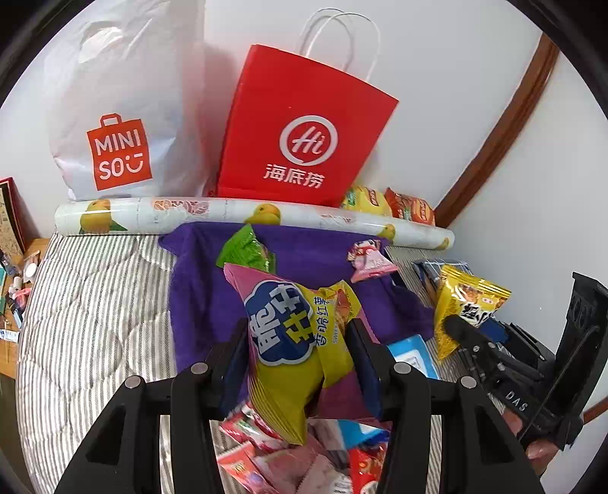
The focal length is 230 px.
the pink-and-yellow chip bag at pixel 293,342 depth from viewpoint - 9.3 centimeters.
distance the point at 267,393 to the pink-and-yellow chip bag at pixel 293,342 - 2.6 centimeters.
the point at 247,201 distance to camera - 31.2 centimeters.
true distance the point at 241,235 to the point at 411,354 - 24.8 centimeters.
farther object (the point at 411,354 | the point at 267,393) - The point at 411,354.
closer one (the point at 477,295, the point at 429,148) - The point at 477,295.
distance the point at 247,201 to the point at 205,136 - 12.4 centimeters.
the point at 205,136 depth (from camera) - 28.5 centimeters.
